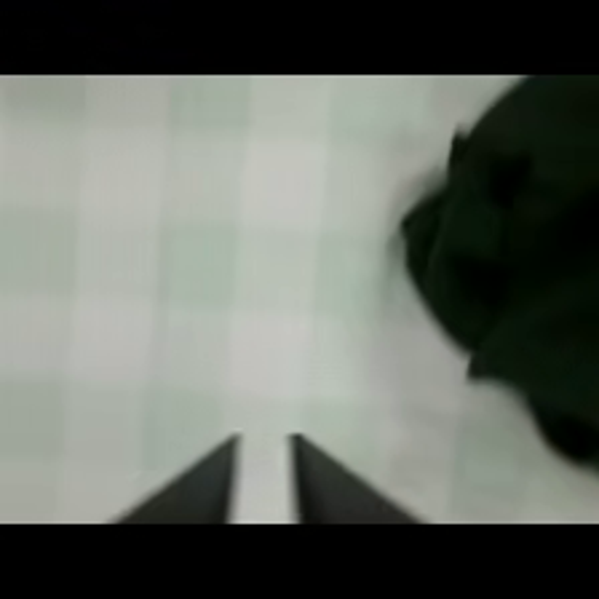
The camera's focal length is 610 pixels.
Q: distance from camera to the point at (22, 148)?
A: 31.7 cm.
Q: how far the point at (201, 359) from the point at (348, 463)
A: 9.5 cm.
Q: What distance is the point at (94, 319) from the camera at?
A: 32.3 cm.
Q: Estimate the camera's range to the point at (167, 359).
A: 32.4 cm.
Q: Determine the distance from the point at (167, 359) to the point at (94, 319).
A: 4.3 cm.
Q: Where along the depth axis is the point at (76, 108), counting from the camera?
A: 31.6 cm.
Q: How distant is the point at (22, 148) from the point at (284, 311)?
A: 16.0 cm.
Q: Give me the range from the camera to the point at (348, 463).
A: 32.4 cm.
